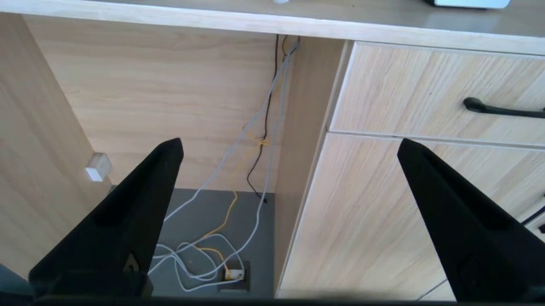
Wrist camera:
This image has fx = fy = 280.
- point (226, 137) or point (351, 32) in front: Point (351, 32)
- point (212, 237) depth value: 50.0 inches
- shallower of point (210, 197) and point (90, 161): Point (90, 161)
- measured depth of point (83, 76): 38.6 inches
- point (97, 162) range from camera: 47.2 inches
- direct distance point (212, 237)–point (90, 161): 23.6 inches
